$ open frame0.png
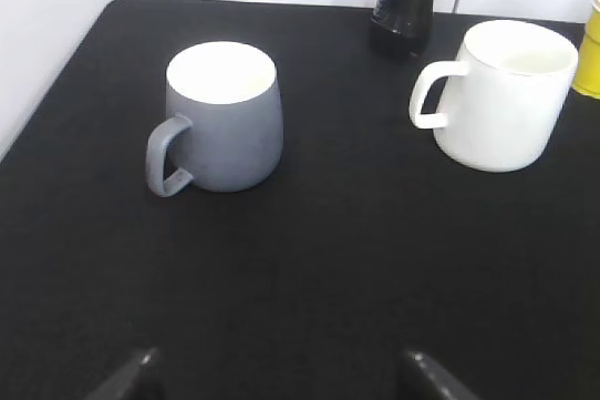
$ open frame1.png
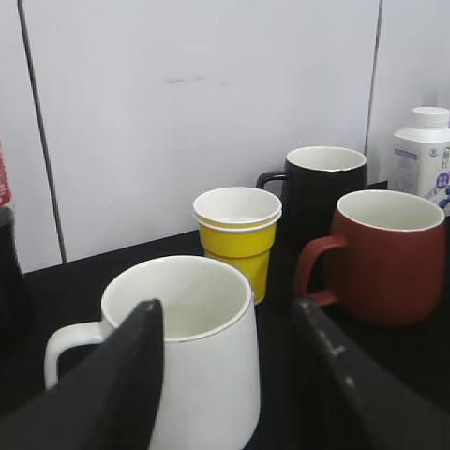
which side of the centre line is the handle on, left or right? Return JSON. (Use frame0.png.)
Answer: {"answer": "left"}
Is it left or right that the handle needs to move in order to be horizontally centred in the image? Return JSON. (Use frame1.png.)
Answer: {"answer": "left"}
